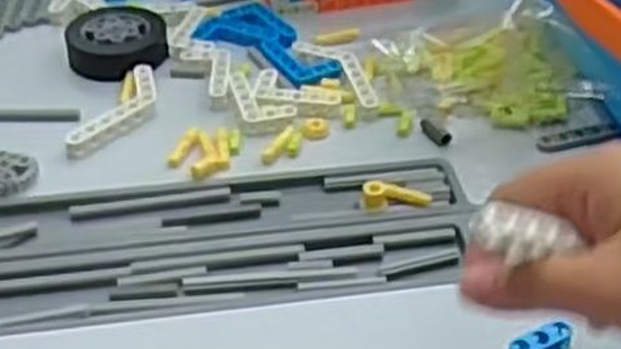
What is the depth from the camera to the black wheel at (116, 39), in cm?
58.6
